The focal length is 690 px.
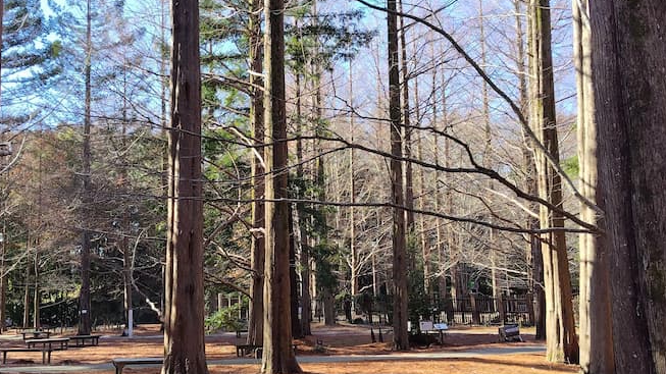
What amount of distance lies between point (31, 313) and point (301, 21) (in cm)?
2819

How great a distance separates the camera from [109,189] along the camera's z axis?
18719 mm

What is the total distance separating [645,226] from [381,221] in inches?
1213

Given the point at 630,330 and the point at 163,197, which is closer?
the point at 630,330

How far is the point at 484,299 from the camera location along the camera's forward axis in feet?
115

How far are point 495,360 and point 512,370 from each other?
1.77 m

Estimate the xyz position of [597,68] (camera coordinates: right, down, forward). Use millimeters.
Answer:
(1070, -484, 2964)

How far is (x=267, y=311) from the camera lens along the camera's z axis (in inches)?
473

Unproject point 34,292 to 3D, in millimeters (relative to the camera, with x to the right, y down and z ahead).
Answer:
(-15640, 5553, 34754)

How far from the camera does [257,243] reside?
16114mm

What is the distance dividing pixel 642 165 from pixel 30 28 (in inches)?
1104

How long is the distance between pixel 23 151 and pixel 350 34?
15065mm

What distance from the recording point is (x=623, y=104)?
2843 mm

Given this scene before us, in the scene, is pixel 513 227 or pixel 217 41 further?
pixel 217 41

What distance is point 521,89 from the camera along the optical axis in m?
16.4

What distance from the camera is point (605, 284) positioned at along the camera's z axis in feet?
33.2

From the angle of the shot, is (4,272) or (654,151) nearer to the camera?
(654,151)

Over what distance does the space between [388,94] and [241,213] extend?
4.87 meters

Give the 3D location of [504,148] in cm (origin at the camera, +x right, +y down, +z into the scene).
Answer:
(477, -109, 2014)

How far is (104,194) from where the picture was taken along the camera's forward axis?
19.7 meters

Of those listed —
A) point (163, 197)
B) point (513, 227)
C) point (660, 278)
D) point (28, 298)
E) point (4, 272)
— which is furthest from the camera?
point (28, 298)

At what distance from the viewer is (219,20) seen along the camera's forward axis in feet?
61.5

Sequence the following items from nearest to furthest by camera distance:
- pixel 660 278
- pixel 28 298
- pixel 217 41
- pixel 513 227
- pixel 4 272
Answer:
pixel 660 278 < pixel 513 227 < pixel 217 41 < pixel 4 272 < pixel 28 298
